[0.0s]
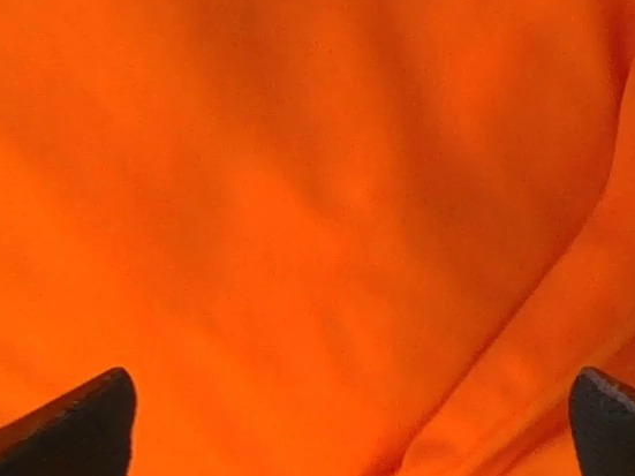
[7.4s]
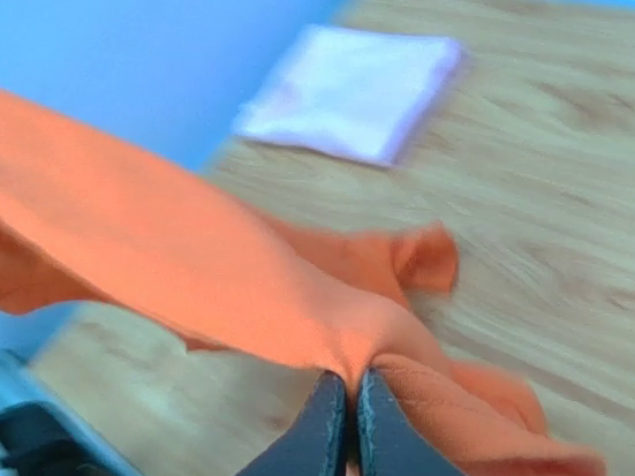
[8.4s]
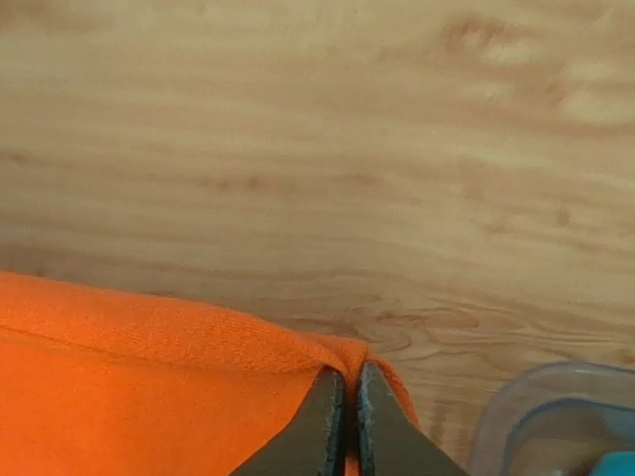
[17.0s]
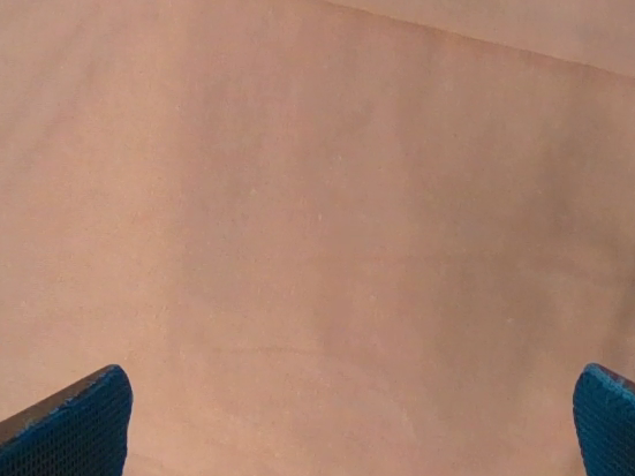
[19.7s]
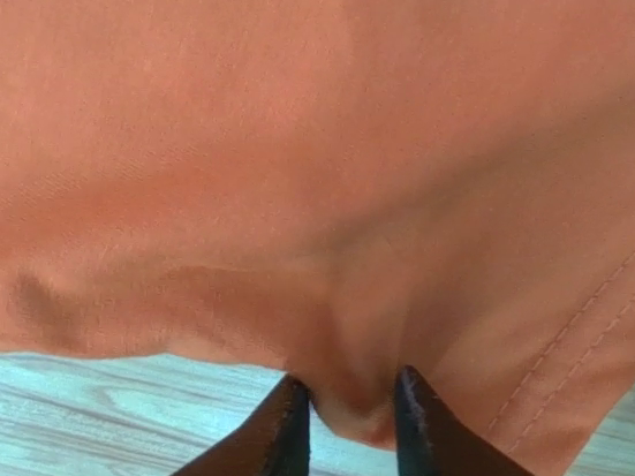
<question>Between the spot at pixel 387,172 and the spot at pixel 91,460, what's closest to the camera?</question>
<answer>the spot at pixel 387,172</answer>
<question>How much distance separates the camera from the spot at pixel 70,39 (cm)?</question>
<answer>11.8 centimeters</answer>
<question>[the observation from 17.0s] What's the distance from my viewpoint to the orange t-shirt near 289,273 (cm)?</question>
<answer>26.4 centimeters</answer>
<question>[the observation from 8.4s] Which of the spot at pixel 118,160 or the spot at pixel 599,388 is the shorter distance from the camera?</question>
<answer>the spot at pixel 599,388</answer>
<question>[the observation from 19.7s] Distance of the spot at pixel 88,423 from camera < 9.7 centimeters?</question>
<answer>no</answer>
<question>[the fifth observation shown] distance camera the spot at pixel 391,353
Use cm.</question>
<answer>14.0 centimeters</answer>
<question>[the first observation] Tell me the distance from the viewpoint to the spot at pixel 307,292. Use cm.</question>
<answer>23.6 centimeters</answer>
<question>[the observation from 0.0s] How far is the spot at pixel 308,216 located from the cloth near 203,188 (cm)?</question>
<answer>3.5 centimeters</answer>
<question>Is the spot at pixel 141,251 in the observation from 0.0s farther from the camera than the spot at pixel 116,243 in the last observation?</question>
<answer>yes</answer>
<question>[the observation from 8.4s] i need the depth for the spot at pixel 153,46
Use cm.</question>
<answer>46.1 centimeters</answer>
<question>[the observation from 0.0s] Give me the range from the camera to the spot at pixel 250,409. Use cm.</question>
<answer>25.1 centimeters</answer>
